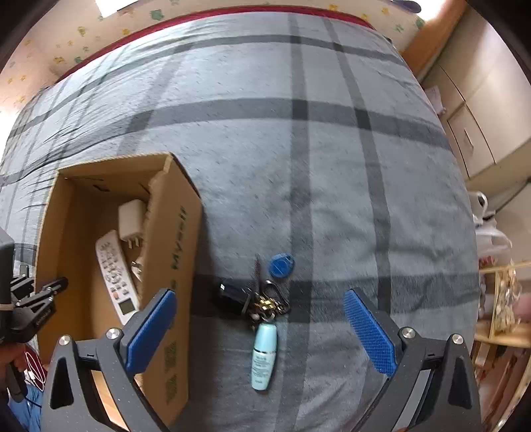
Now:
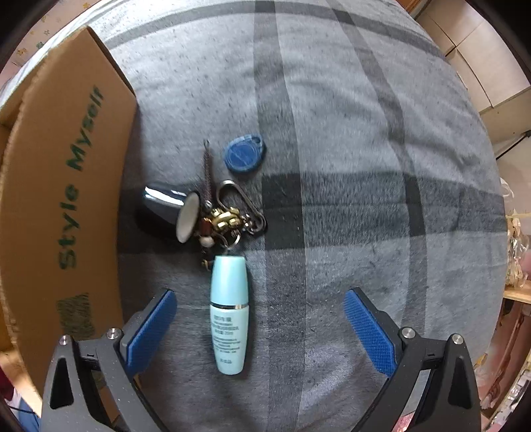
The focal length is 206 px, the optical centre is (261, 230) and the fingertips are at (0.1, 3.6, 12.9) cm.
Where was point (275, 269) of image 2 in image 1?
[292, 333]
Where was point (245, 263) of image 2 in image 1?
[276, 329]
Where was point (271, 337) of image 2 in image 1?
[285, 370]
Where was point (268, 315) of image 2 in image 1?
[285, 357]
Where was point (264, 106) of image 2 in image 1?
[295, 230]
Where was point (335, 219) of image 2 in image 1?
[329, 307]
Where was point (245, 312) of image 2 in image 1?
[273, 355]
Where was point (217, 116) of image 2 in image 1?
[264, 235]
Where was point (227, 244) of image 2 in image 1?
[266, 318]
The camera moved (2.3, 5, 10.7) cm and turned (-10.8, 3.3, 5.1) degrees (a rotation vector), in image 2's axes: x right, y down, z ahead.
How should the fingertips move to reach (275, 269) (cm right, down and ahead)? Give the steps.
Same point in image 1: (292, 333)
Lens distortion: too large to triangulate
Depth by eye: about 14.0 cm
Right of the camera = (x - centre x) * depth / focal length = (275 - 261) * 14.0 / 206 = 1.0 cm
Down from the camera = (y - centre y) * depth / focal length = (269 - 230) * 14.0 / 206 = 2.7 cm
From the fingertips = (right, down, depth) - fingertips = (1.0, 2.7, 14.0) - (0.1, 3.6, 12.9) = (0.9, -0.9, 1.1) cm
Between the fingers? maybe
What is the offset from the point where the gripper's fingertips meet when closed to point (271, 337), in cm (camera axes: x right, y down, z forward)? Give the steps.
Same point in image 1: (285, 370)
Lens distortion: too large to triangulate
Depth by eye: about 13.7 cm
Right of the camera: about 0.7 cm
Down from the camera: about 7.9 cm
From the fingertips = (right, down, depth) - fingertips = (0.7, 7.9, 13.7) - (0.1, 3.6, 12.9) = (0.6, 4.3, 0.8) cm
Between the fingers? no
